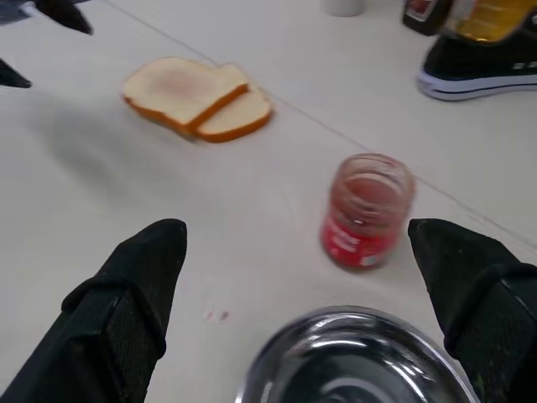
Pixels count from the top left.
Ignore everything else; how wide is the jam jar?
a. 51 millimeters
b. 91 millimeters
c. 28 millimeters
a.
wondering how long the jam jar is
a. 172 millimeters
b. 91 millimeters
b.
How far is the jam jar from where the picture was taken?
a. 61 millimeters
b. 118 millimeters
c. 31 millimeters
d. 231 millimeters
d.
